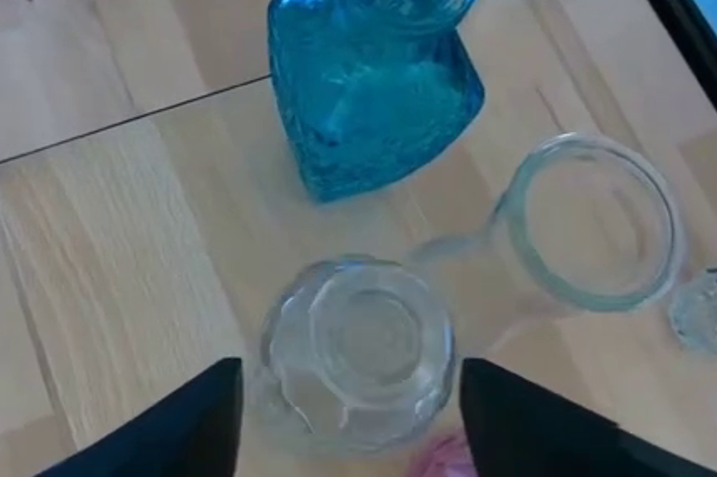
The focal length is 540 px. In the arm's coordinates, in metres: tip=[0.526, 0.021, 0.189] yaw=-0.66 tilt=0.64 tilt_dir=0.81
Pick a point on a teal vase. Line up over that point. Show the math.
Teal vase: pixel (371, 79)
Going straight down, the gripper lands at: (336, 389)
Error right in the picture: about 0.018 m
Error up in the picture: about 0.108 m
Picture right, in the arm's axes = (cos(yaw), sin(yaw)) = (cos(-0.66), sin(-0.66)) = (0.790, -0.613)
Picture up, in the arm's axes = (-sin(yaw), cos(yaw)) = (0.613, 0.790)
Move = error right * picture right + error up * picture up = 0.018 * (0.790, -0.613) + 0.108 * (0.613, 0.790) = (0.080, 0.074) m
Target = tip + move = (0.526, 0.021) + (0.080, 0.074) = (0.606, 0.095) m
Length of the move = sqrt(0.080^2 + 0.074^2) = 0.109 m
Lined up already (within 0.02 m)? 0.109 >= 0.02, so no
